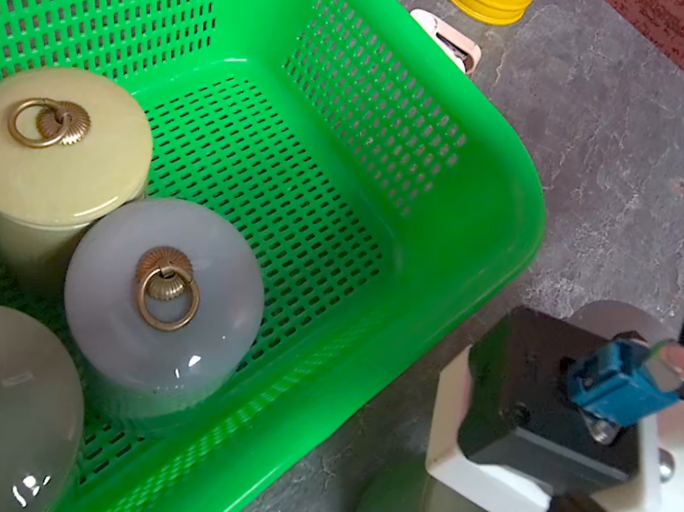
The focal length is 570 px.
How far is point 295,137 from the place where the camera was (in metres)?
0.397

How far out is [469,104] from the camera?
1.088 ft

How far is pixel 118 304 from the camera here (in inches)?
8.44

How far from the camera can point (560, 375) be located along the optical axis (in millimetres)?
155

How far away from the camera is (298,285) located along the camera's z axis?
1.156ft

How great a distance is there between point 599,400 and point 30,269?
0.765 ft

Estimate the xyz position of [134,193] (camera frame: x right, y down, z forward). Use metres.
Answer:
(-0.093, -0.026, 0.242)

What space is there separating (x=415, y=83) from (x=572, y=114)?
0.232 metres

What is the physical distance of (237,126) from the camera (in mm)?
382

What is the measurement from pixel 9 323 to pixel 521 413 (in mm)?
172

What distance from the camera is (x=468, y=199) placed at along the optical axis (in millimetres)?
336

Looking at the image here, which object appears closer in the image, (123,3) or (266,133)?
(123,3)

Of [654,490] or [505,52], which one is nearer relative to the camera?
[654,490]

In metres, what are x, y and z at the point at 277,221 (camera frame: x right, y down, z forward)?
(-0.043, -0.021, 0.361)

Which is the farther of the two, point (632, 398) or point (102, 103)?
point (102, 103)

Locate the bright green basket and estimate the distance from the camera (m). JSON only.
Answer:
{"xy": [474, 121], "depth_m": 0.330}

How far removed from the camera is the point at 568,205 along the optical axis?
46.3cm

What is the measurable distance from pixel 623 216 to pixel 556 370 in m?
0.366
